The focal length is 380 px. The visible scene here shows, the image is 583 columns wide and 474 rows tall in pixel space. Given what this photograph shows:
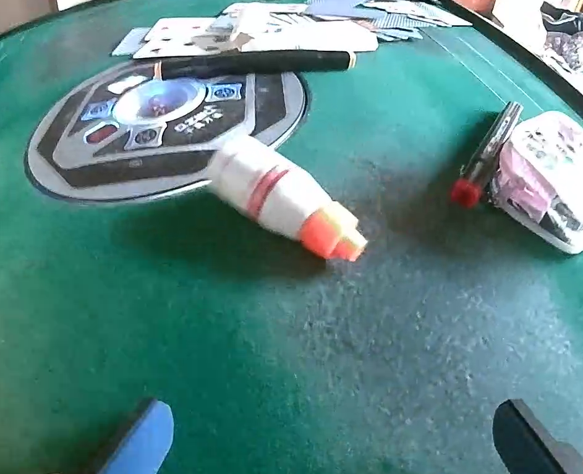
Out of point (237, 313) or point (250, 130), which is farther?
point (250, 130)

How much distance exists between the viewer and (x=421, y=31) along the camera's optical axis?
0.365 m

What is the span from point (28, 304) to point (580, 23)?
7.063 feet

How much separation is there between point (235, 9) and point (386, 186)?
1.057 feet

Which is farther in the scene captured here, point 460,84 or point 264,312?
point 460,84

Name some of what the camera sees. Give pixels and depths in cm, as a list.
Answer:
- red-capped lighter (485, 154): 18.6 cm
- black pen (256, 61): 25.4 cm
- green bench (336, 344): 13.0 cm
- white pouch (552, 180): 15.3 cm
- white bottle (283, 194): 14.9 cm

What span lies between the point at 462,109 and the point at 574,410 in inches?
8.46

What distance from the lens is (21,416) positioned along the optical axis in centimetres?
10.5

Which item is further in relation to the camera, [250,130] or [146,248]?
[250,130]

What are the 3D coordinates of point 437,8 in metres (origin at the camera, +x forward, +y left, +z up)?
(0.452, -0.196, 0.342)

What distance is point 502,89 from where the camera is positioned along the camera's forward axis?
0.934ft

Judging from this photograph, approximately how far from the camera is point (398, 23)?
0.356m

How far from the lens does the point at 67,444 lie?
0.332 ft

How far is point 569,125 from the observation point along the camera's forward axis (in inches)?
7.47

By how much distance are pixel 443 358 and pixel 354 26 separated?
0.298m

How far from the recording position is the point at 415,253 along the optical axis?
0.159 metres

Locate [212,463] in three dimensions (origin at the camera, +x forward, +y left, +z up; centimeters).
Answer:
(10.2, 2.7, -6.9)

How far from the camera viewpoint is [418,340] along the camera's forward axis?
0.132 metres
